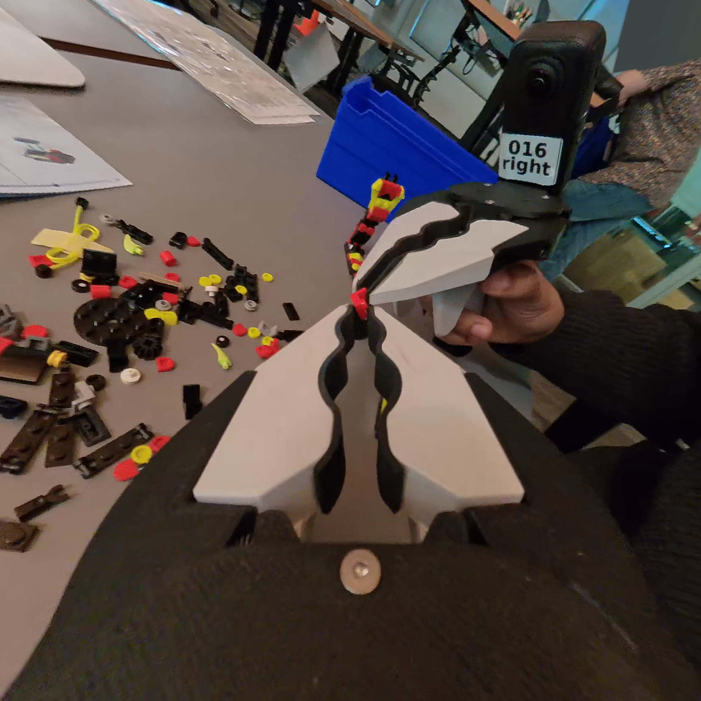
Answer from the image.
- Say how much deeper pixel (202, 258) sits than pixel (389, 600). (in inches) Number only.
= 8.1
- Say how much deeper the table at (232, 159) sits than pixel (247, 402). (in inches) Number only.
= 10.8
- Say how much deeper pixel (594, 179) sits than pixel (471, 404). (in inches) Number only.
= 56.2
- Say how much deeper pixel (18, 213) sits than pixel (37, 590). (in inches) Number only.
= 3.1
